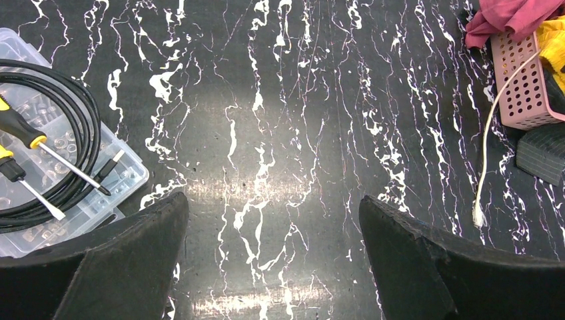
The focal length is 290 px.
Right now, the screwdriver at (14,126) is 0.242 meters from the gripper tips.
